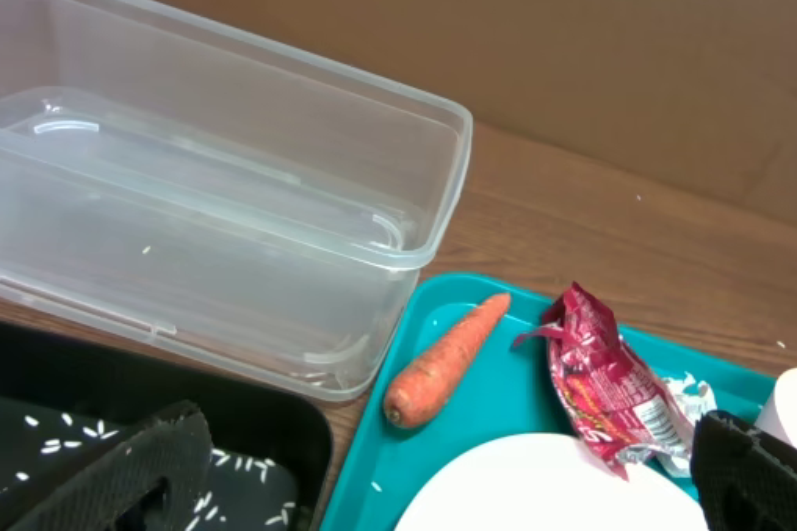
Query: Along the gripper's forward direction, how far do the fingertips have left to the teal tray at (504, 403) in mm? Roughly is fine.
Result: 157
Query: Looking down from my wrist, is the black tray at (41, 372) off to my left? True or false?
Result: True
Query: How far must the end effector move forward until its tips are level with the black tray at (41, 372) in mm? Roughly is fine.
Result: 98
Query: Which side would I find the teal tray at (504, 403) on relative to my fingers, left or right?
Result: right
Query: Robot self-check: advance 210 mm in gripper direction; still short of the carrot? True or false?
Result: False
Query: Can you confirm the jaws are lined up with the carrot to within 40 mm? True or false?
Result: False
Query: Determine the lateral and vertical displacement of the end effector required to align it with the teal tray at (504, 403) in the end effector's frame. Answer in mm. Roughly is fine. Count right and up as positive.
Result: (32, -138)
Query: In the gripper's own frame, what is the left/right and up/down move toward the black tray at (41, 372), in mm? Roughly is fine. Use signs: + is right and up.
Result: (-173, -68)
